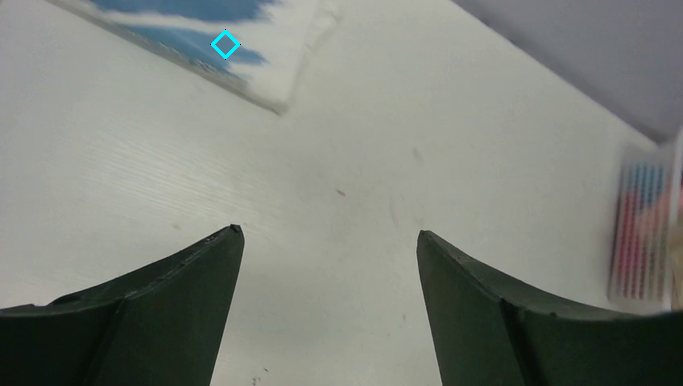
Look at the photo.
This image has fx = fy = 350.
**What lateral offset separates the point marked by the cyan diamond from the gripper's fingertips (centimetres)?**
left 12.7 centimetres

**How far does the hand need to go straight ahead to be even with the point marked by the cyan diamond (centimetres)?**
approx. 29.8 centimetres

